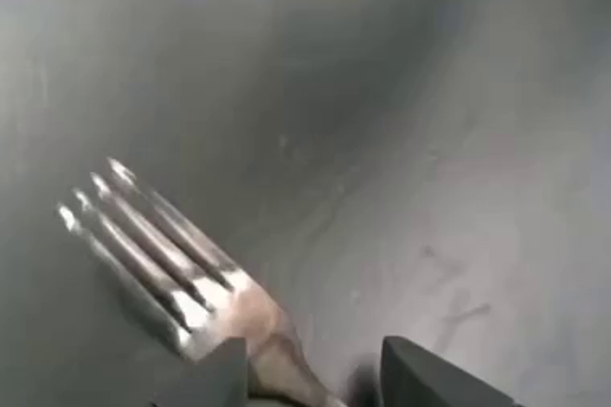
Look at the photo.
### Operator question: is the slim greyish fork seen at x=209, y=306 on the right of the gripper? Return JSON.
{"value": false}

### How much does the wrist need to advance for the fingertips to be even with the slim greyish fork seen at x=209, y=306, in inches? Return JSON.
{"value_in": 0.8}

